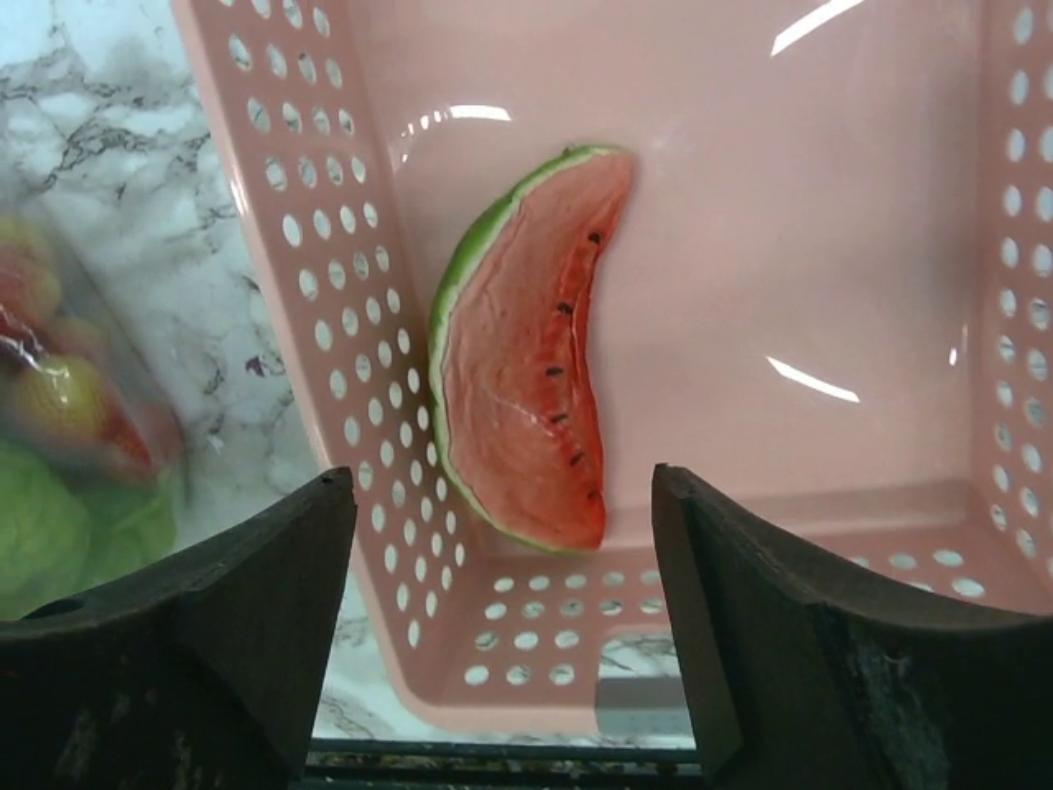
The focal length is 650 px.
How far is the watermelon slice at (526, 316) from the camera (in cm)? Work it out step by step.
True size ≈ 12.6 cm
Edges: (508, 533), (539, 169)
Size in the image = √((539 − 508)² + (533 − 169)²) = 365 px
Distance = focal length × true size ÷ size in the image = 650 × 12.6 ÷ 365 = 22.4 cm
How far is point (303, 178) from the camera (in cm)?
18.7
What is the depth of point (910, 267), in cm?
21.1
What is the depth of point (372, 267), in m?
0.22
